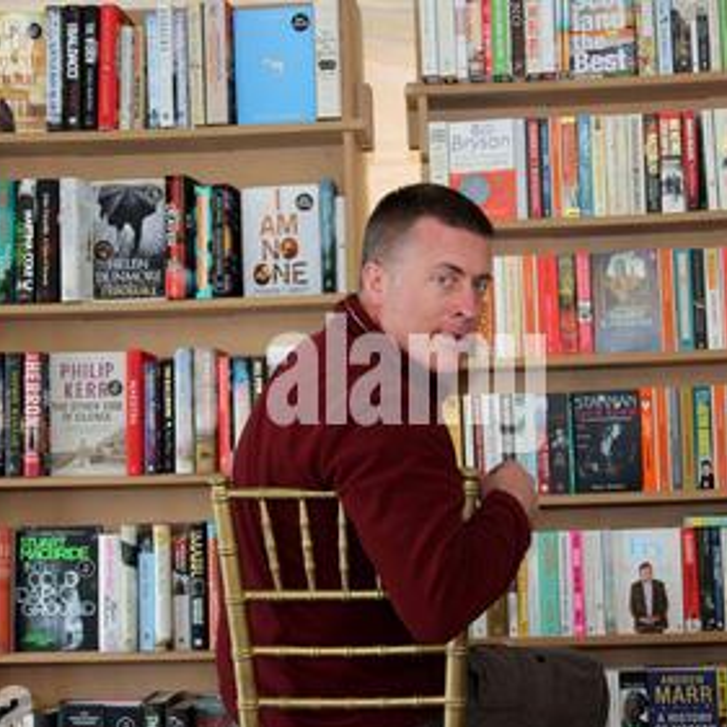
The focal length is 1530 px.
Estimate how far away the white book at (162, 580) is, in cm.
354.1
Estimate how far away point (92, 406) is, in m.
3.635
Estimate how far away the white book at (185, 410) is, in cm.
358.2
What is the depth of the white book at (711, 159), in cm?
354.1
